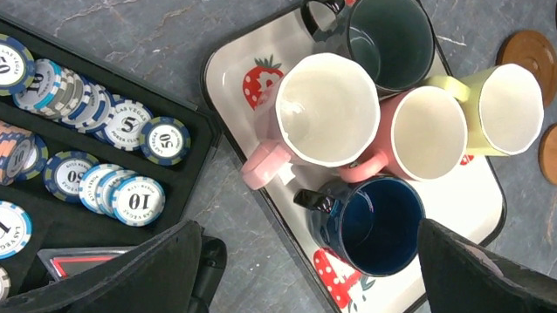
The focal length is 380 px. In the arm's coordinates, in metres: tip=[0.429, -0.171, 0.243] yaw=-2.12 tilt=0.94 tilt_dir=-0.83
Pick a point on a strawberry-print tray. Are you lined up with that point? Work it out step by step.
Strawberry-print tray: at (374, 303)
Where the gripper would land, going straight down: (225, 199)
Offset right in the picture ≈ 0.166 m
Offset up in the picture ≈ -0.124 m
Picture right, in the arm's axes = (cos(yaw), sin(yaw)) = (cos(-2.12), sin(-2.12)) = (-0.522, -0.853)
Picture up, in the arm's axes = (-sin(yaw), cos(yaw)) = (0.853, -0.522)
Move = offset right · picture right + offset up · picture up = 0.166 · (-0.522, -0.853) + (-0.124) · (0.853, -0.522) = (-0.192, -0.077) m
Goal = tip + move = (0.429, -0.171) + (-0.192, -0.077) = (0.237, -0.248) m
Length of the move = √((-0.192)² + (-0.077)²) = 0.207 m
Lined up (within 0.02 m)? 0.207 ≥ 0.02, so no
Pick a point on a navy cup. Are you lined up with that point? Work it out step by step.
Navy cup: at (366, 216)
Where the gripper would land, going straight down: (225, 199)
Offset right in the picture ≈ 0.150 m
Offset up in the picture ≈ -0.022 m
Picture right, in the arm's axes = (cos(yaw), sin(yaw)) = (cos(-2.12), sin(-2.12)) = (-0.522, -0.853)
Picture up, in the arm's axes = (-sin(yaw), cos(yaw)) = (0.853, -0.522)
Move = offset right · picture right + offset up · picture up = 0.150 · (-0.522, -0.853) + (-0.022) · (0.853, -0.522) = (-0.097, -0.116) m
Goal = tip + move = (0.429, -0.171) + (-0.097, -0.116) = (0.332, -0.287) m
Length of the move = √((-0.097)² + (-0.116)²) = 0.151 m
Lined up (within 0.02 m)? 0.151 ≥ 0.02, so no
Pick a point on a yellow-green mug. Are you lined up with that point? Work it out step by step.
Yellow-green mug: at (497, 94)
Where the gripper would land, going straight down: (225, 199)
Offset right in the picture ≈ 0.252 m
Offset up in the picture ≈ 0.100 m
Picture right, in the arm's axes = (cos(yaw), sin(yaw)) = (cos(-2.12), sin(-2.12)) = (-0.522, -0.853)
Picture up, in the arm's axes = (-sin(yaw), cos(yaw)) = (0.853, -0.522)
Move = offset right · picture right + offset up · picture up = 0.252 · (-0.522, -0.853) + 0.100 · (0.853, -0.522) = (-0.046, -0.267) m
Goal = tip + move = (0.429, -0.171) + (-0.046, -0.267) = (0.383, -0.438) m
Length of the move = √((-0.046)² + (-0.267)²) = 0.271 m
Lined up (within 0.02 m)? 0.271 ≥ 0.02, so no
